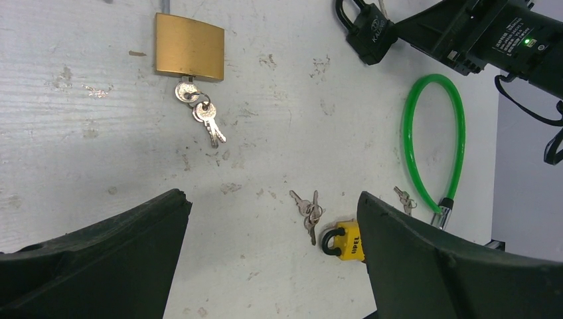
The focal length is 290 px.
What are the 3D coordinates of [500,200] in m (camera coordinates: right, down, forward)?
(0.523, 0.089, 0.674)

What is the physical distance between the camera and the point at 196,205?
265 mm

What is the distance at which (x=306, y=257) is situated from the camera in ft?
1.134

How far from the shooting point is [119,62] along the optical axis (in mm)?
221

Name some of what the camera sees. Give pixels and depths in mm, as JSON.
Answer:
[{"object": "brass padlock", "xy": [190, 48], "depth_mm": 235}]

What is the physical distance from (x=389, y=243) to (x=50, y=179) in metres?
0.228

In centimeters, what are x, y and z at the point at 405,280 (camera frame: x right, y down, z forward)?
(3.9, 3.6, 8.8)

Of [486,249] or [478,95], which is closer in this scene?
[486,249]

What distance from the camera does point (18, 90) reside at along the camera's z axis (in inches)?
7.47

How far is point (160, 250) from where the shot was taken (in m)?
0.116

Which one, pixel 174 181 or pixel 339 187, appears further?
pixel 339 187

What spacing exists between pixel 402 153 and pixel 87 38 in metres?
0.405

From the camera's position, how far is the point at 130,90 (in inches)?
8.92

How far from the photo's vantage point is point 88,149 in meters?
0.214

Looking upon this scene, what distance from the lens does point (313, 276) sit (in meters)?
0.356

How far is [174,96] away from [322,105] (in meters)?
0.169

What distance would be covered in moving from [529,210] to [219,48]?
0.747 metres

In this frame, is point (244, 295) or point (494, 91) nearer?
point (244, 295)
